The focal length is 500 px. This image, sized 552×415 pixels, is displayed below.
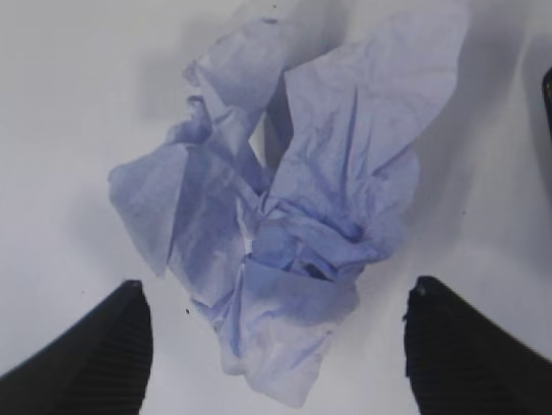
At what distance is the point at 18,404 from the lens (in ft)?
0.24

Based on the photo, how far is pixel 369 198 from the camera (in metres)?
0.13

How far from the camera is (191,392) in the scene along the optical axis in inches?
8.39

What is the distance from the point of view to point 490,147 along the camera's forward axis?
156 mm

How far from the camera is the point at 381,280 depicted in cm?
17.5

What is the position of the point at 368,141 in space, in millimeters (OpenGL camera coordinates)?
(25, 18, -134)

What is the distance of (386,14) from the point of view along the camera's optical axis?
0.16 metres

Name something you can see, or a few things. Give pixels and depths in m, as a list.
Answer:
- crumpled bluish waste paper [289,219]: 0.135 m

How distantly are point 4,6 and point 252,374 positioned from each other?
19.9cm

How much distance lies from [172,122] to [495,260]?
129 millimetres

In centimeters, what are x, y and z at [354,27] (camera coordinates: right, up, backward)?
(2.7, 6.1, -16.7)

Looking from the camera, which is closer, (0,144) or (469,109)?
(469,109)

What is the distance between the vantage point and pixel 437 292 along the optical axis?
10.6 cm

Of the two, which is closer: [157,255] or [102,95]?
[157,255]

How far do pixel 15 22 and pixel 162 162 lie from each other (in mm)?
143

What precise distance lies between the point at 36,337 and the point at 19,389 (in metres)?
0.19

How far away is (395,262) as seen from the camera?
0.564 ft

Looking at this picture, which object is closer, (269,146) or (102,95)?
(269,146)
